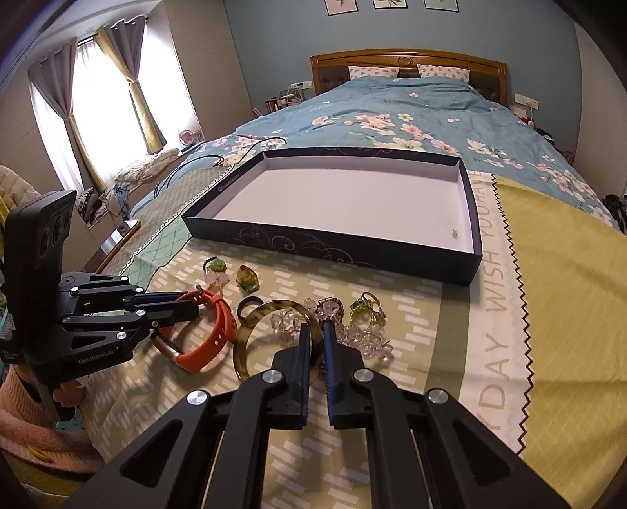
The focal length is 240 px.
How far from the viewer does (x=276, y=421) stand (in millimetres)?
66

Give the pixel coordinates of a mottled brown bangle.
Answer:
(251, 333)

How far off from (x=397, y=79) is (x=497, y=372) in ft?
6.762

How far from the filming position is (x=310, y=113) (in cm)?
94.8

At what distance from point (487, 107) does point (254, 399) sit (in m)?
1.884

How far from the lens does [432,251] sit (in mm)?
146

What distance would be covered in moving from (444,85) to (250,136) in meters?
1.430

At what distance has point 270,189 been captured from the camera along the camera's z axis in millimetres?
309

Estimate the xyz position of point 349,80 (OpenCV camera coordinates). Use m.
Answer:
(0.290, -1.574, 1.515)

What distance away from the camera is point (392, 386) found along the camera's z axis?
2.84 inches

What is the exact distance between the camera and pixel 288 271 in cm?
19.9

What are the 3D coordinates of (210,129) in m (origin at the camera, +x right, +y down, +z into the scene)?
(-1.099, -1.489, 2.044)

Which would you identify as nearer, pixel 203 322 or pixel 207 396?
pixel 207 396

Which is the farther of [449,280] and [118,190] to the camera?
[118,190]

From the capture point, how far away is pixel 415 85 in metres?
1.267

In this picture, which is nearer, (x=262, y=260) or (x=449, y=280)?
(x=449, y=280)

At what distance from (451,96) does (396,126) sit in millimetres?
1053

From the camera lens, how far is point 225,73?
1.867 m
